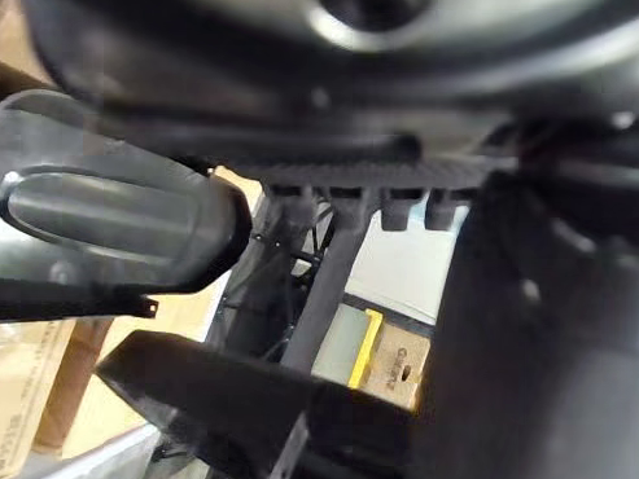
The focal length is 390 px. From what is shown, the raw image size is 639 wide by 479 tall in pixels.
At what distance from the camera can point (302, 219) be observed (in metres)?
0.105

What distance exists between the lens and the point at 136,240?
395 millimetres

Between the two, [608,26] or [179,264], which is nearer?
[608,26]

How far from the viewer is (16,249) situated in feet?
0.975

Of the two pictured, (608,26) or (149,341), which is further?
(149,341)

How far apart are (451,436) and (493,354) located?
16 mm

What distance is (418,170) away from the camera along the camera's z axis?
0.062 meters

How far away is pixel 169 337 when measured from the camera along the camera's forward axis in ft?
0.411

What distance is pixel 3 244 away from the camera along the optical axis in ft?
0.950

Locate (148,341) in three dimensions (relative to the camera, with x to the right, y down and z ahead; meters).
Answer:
(-0.050, 0.031, 0.122)

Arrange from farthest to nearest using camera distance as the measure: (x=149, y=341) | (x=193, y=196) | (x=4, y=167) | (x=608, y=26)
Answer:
1. (x=193, y=196)
2. (x=4, y=167)
3. (x=149, y=341)
4. (x=608, y=26)

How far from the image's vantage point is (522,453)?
0.043 m

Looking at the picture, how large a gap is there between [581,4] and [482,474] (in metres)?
0.055

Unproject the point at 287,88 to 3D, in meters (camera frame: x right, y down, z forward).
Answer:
(-0.004, -0.018, 0.048)

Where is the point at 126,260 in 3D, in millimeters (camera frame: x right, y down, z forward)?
(-180, 22, 391)

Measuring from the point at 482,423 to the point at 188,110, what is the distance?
0.056m

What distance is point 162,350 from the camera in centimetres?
12.1

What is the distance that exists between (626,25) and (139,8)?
0.048 meters

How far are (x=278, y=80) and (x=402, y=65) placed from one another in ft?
0.048

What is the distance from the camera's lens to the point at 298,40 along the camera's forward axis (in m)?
0.044

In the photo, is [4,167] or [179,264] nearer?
[4,167]

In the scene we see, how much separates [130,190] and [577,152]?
38.4 cm

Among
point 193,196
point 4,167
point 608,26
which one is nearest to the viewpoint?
point 608,26
